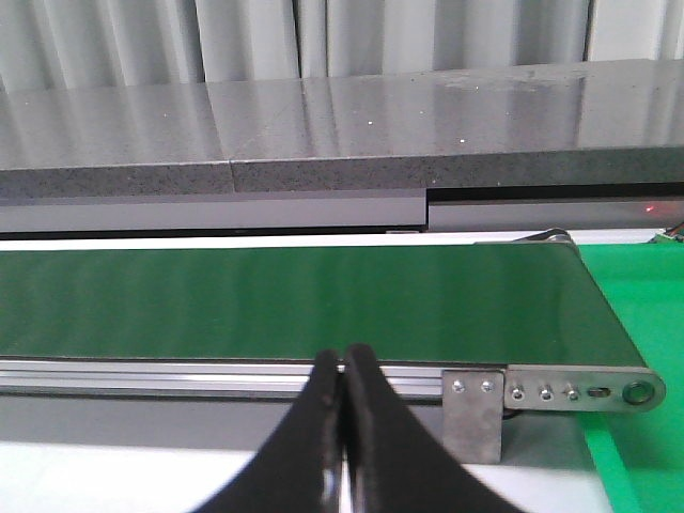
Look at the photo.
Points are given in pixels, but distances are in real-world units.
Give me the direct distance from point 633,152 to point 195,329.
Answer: 454 mm.
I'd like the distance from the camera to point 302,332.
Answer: 327 mm.
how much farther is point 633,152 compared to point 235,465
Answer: 202 mm.
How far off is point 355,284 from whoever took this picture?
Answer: 372 mm.
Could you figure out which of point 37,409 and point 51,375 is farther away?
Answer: Point 37,409.
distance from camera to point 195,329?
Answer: 341 mm.
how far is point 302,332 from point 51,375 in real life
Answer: 159 mm.
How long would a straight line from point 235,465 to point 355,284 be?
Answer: 139 mm.
